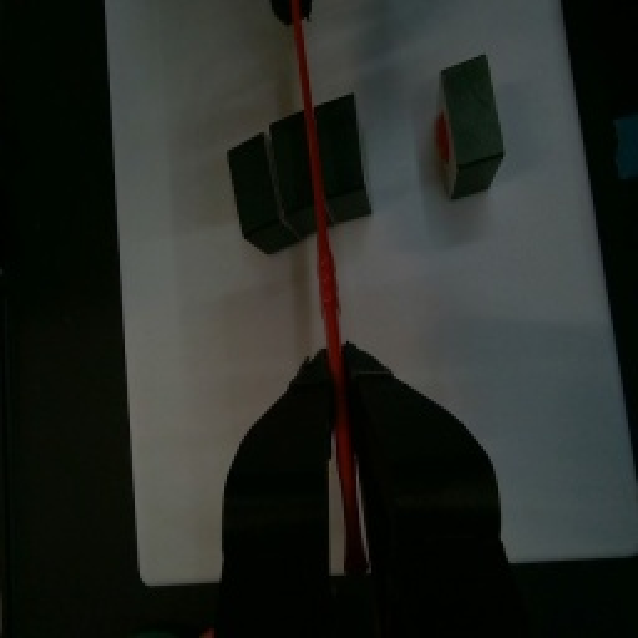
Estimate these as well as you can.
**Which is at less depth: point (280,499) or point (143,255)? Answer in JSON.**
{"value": "point (280,499)"}

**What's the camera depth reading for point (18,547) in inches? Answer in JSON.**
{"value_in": 10.4}

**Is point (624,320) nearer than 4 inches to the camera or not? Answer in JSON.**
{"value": false}

